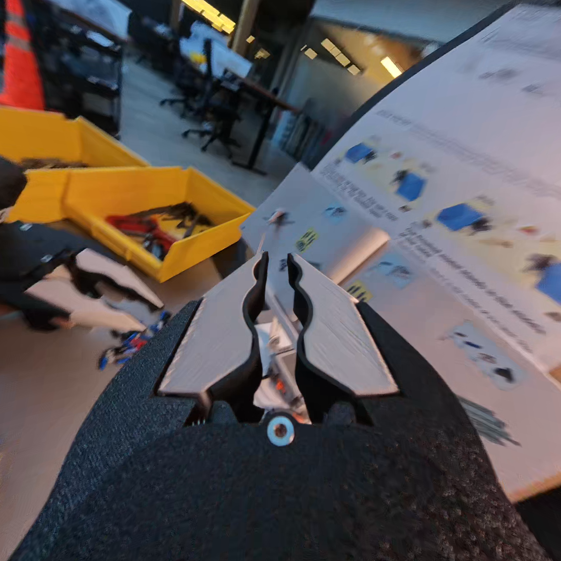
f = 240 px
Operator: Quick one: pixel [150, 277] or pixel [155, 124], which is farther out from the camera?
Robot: Looks like pixel [155, 124].
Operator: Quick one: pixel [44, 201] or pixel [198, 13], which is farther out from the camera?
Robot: Looks like pixel [198, 13].
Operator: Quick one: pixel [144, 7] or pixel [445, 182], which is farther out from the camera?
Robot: Looks like pixel [144, 7].
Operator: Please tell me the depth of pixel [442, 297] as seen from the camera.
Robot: Maybe 18.8 cm.
